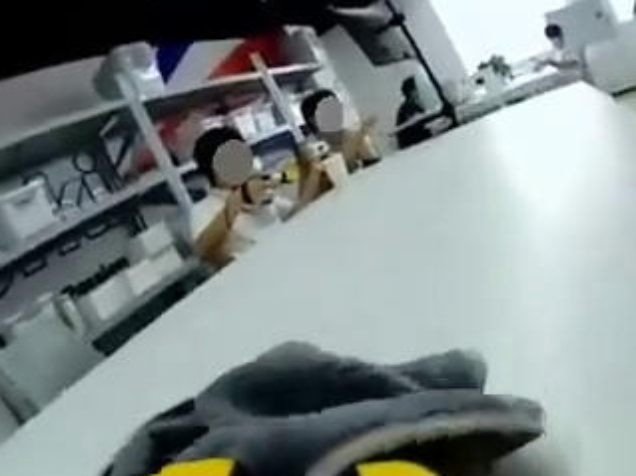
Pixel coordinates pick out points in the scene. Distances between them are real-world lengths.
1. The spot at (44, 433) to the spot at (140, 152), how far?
That's roughly 276.1cm.
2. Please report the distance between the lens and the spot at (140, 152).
Maybe 300.4cm.
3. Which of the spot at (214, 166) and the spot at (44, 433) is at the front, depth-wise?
The spot at (44, 433) is nearer.
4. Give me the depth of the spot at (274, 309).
Close to 64.5cm.
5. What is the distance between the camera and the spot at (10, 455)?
Approximately 55.7cm.
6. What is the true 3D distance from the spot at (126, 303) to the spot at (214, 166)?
About 99.4cm.
